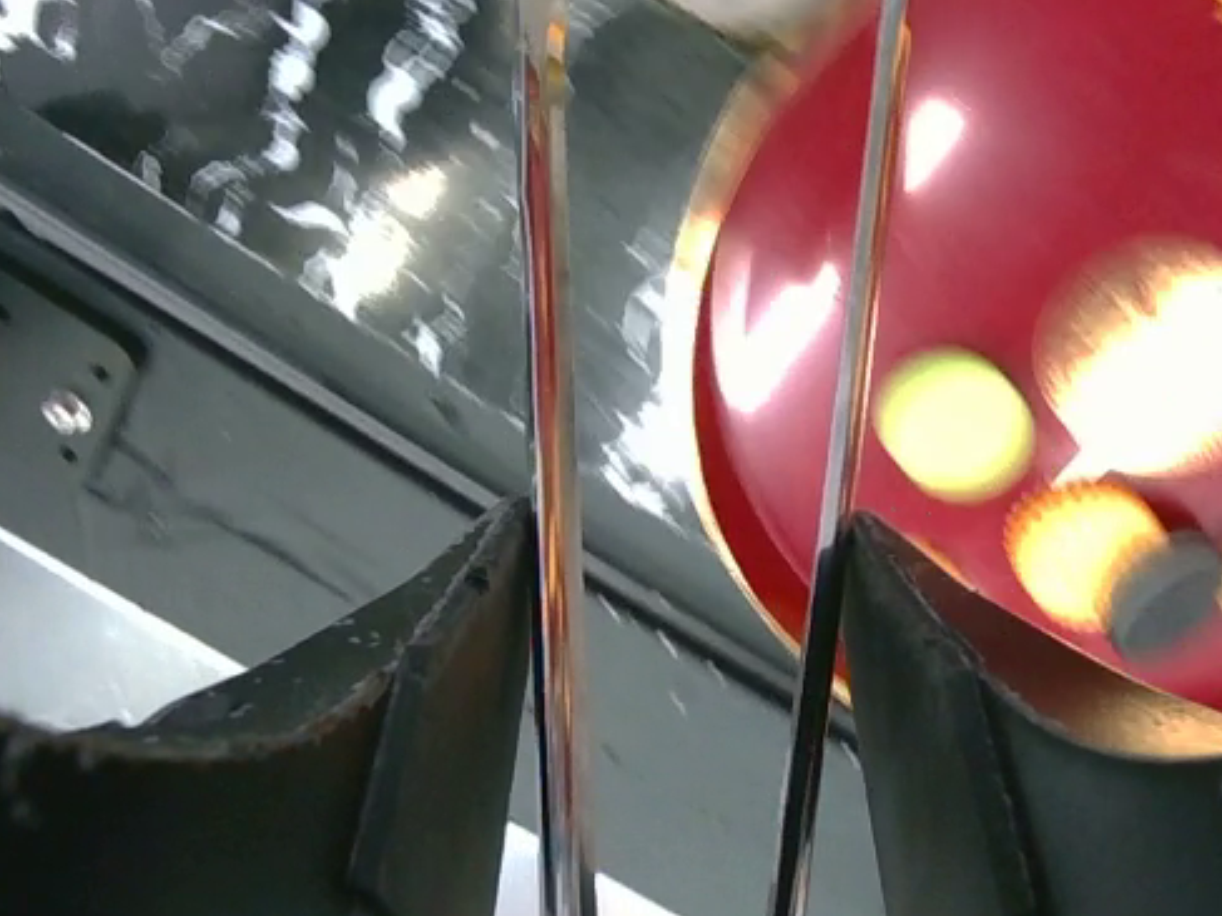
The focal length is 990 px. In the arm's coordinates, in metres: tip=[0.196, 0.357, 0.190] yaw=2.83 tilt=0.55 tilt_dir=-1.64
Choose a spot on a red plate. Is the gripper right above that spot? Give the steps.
Red plate: pixel (1205, 51)
Going straight down, the gripper lands at: (772, 278)
Offset right in the picture ≈ 0.121 m
Offset up in the picture ≈ 0.068 m
Picture right, in the arm's axes = (cos(yaw), sin(yaw)) = (cos(2.83), sin(2.83)) = (-0.952, 0.307)
Picture up, in the arm's axes = (-sin(yaw), cos(yaw)) = (-0.307, -0.952)
Move = offset right × picture right + offset up × picture up = 0.121 × (-0.952, 0.307) + 0.068 × (-0.307, -0.952) = (-0.136, -0.028) m
Target = tip + move = (0.196, 0.357) + (-0.136, -0.028) = (0.060, 0.329) m
Length of the move = √((-0.136)² + (-0.028)²) = 0.139 m
Lined up (within 0.02 m)? 0.139 ≥ 0.02, so no
